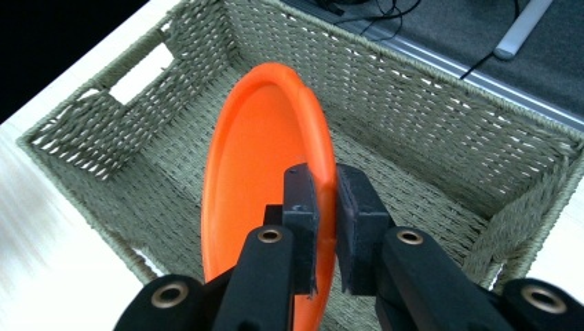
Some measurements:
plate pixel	(255, 179)
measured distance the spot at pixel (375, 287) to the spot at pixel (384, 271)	8 millimetres
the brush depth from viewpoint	no brush visible
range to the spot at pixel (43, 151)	288 millimetres
